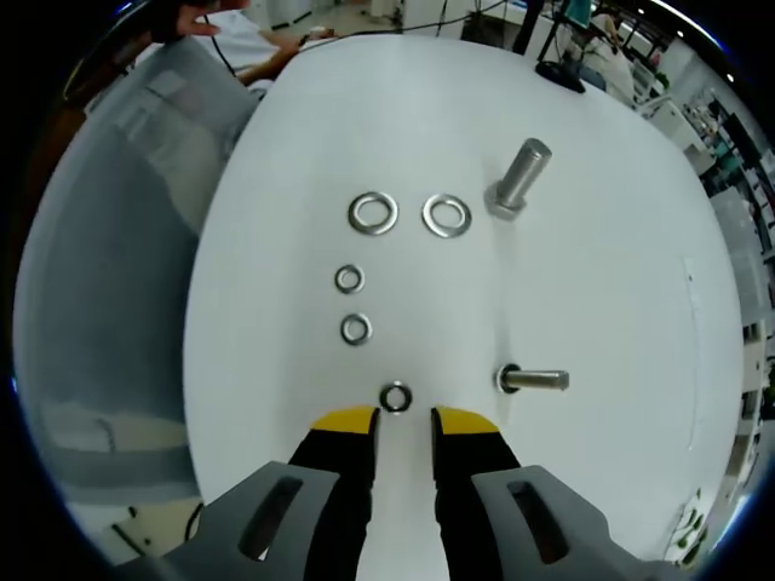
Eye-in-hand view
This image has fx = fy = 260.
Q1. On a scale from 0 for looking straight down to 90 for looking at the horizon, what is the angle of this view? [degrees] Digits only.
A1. 16

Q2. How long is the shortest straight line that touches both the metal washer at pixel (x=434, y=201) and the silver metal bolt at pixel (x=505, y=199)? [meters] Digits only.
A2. 0.016

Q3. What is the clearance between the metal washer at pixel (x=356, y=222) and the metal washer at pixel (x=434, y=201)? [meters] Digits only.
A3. 0.017

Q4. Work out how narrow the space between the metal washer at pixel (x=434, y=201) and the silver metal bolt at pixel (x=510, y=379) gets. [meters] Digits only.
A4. 0.091

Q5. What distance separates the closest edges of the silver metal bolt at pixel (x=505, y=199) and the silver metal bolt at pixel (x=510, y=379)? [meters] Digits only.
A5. 0.103

